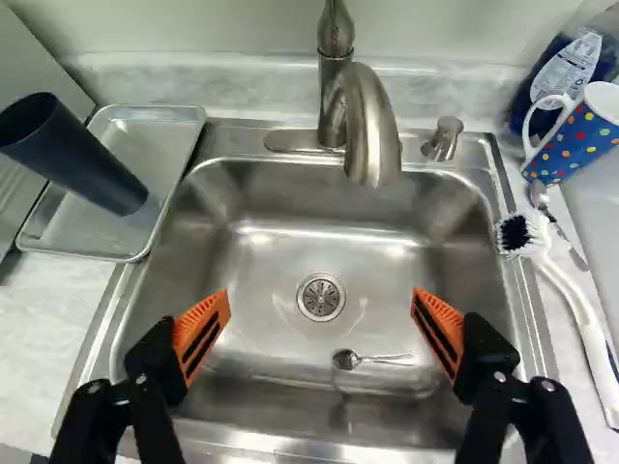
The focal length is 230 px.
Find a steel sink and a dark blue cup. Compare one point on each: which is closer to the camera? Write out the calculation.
Steel sink: pixel (281, 262), depth: about 57.2 cm
Dark blue cup: pixel (74, 156), depth: about 27.9 cm
Compare the depths: 27.9 < 57.2
Closer: dark blue cup
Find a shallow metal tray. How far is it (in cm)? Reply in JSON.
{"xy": [159, 145], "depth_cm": 45.3}
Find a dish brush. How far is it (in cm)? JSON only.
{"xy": [573, 296], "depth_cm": 30.5}
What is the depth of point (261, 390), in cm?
44.5
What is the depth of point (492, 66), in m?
0.382
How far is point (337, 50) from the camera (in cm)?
28.5
